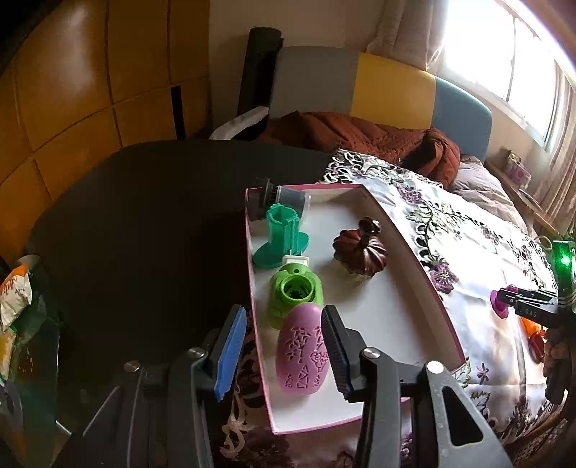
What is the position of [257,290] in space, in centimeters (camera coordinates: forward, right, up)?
(22.7, -2.7, -4.1)

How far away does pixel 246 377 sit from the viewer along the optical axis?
166mm

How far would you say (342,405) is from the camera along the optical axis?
150 millimetres

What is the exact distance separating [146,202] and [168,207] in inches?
2.40

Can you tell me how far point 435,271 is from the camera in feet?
0.839

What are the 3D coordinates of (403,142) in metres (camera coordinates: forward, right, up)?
(0.637, 0.429, 0.390)

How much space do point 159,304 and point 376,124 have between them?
0.962 meters

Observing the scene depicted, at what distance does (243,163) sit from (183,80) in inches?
37.20

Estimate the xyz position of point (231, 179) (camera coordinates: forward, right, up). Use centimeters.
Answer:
(38.3, -9.5, 13.1)

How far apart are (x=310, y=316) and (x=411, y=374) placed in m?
0.092

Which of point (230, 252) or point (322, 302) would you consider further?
point (230, 252)

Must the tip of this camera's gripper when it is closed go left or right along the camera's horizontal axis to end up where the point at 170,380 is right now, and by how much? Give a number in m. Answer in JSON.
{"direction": "left", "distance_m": 0.036}

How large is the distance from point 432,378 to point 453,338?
0.163 metres

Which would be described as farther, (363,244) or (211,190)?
(211,190)

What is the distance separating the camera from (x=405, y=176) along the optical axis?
17.41 inches

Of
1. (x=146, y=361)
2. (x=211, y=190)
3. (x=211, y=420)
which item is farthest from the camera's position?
(x=211, y=190)

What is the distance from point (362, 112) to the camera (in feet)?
2.584

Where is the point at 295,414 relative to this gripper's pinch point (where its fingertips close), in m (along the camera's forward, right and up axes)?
(0.015, 0.010, -0.098)

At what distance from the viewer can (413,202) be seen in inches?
14.67

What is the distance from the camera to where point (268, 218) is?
22.8 cm

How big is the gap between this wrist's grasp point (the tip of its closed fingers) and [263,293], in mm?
97

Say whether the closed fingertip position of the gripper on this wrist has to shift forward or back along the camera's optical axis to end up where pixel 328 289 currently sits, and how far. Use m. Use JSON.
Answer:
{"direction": "forward", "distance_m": 0.101}

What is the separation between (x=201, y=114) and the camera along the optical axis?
1.099 meters

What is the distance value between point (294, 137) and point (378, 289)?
687 millimetres

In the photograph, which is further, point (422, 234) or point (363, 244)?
point (422, 234)

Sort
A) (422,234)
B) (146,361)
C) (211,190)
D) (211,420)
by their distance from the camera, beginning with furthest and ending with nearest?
1. (211,190)
2. (422,234)
3. (146,361)
4. (211,420)

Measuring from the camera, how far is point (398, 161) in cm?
60.9
